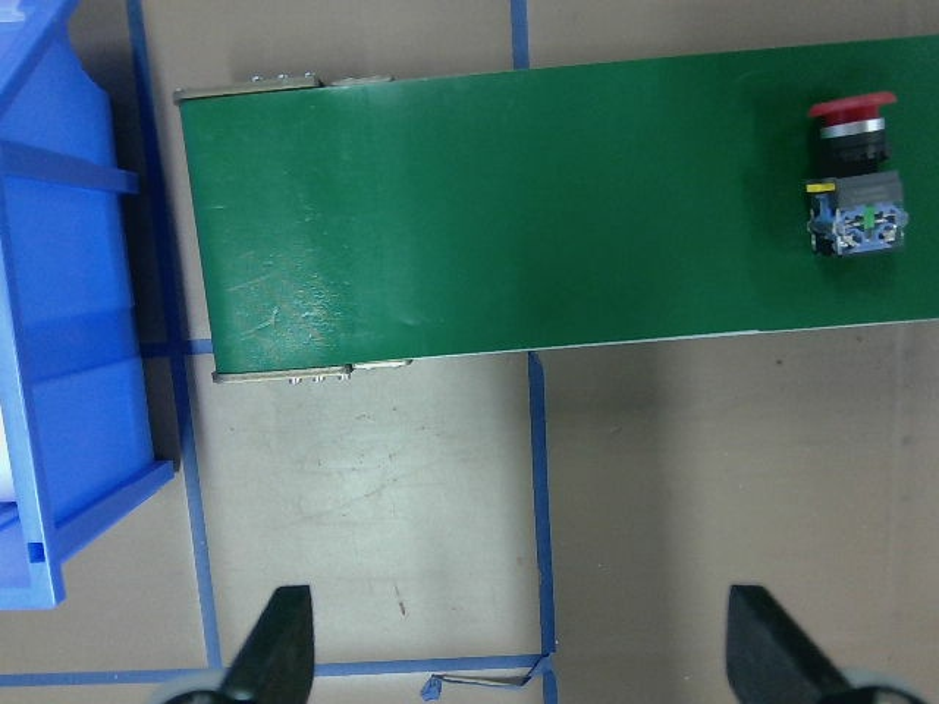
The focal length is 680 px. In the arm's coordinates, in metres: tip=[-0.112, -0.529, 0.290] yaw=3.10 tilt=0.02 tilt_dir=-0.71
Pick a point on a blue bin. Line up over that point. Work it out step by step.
Blue bin: at (77, 448)
Spot straight below the gripper: (502, 395)
Offset right in the image ≈ -0.236 m
Offset up in the image ≈ -0.011 m
Image right, in the arm's axes = (cos(yaw), sin(yaw)) = (cos(3.10), sin(3.10)) = (-0.999, 0.042)
Image up, in the arm's axes = (-sin(yaw), cos(yaw)) = (-0.042, -0.999)
Move = offset right × image right + offset up × image up = -0.236 × (-0.999, 0.042) + (-0.011) × (-0.042, -0.999) = (0.236, 0.001) m
Target = tip + move = (-0.112, -0.529) + (0.236, 0.001) = (0.124, -0.528) m
Length of the move = √(0.236² + 0.001²) = 0.236 m
Lined up to begin with (within 0.02 m)? 0.236 ≥ 0.02, so no
